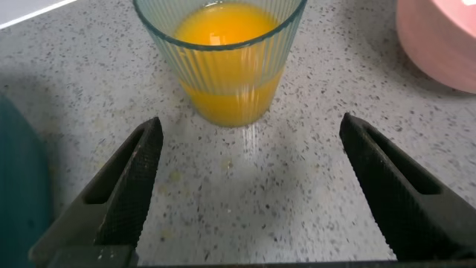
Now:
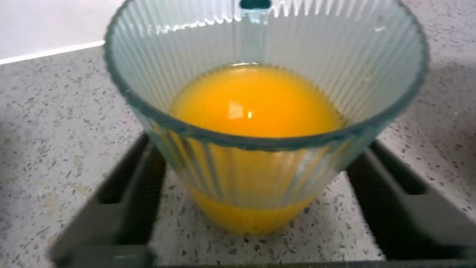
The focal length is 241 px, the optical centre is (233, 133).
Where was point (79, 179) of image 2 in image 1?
[114, 106]
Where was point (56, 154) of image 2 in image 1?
[89, 92]
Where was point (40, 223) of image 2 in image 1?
[98, 137]
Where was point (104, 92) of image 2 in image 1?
[107, 39]
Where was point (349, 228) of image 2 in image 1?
[307, 106]
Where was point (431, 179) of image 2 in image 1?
[363, 67]
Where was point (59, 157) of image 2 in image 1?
[92, 94]
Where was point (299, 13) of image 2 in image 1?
out of view
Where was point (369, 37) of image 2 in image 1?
out of view
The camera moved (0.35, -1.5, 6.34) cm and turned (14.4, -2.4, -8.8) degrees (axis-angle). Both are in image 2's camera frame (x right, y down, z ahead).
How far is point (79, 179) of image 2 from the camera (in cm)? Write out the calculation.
Same point in image 1: (114, 106)
Lens distortion: small
With the camera's turn undone = (114, 106) rotated by (-14.4, 2.4, 8.8) degrees = (128, 150)
Disparity in x = 128 - 79 = 49 px
Pixels from centre = 128 - 233 = -105 px
Depth = (focal length * move right - pixels from centre * move ahead) / disparity = (241 * 0.35 - (-105) * 6.34) / 49 = (84.35 - (-665.7)) / 49 = 750.05 / 49 = 15.3 cm
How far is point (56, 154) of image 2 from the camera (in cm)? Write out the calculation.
Same point in image 1: (89, 92)
Lens distortion: small
With the camera's turn undone = (89, 92) rotated by (-14.4, 2.4, 8.8) degrees = (108, 133)
Disparity in x = 108 - 56 = 52 px
Pixels from centre = 108 - 233 = -125 px
Depth = (focal length * move right - pixels from centre * move ahead) / disparity = (241 * 0.35 - (-125) * 6.34) / 52 = (84.35 - (-792.5)) / 52 = 876.85 / 52 = 16.9 cm
